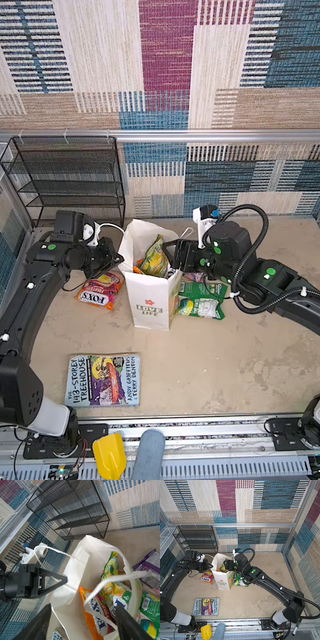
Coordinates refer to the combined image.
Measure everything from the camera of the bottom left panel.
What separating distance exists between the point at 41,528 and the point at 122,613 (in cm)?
69.7

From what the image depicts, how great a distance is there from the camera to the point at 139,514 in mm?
430

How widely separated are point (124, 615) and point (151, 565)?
34.7 cm

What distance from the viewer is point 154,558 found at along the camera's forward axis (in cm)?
33.3

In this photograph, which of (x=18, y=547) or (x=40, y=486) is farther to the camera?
(x=18, y=547)

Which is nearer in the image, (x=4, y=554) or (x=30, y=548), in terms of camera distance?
(x=30, y=548)

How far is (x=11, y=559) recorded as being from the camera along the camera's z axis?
536 mm

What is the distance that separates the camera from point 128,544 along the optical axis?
0.452 meters

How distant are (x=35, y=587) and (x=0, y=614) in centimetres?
51.9

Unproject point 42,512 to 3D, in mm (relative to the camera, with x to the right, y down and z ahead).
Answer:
(-265, -319, 646)

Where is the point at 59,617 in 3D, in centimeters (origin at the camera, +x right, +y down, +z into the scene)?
(-4.5, 11.8, 20.2)

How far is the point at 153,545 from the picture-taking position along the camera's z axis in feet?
1.256

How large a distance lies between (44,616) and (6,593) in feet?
0.576

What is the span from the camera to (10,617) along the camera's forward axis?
1.837 feet

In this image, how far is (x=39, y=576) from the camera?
0.224m

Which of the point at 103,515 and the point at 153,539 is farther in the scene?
the point at 103,515

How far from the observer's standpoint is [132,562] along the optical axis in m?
0.400
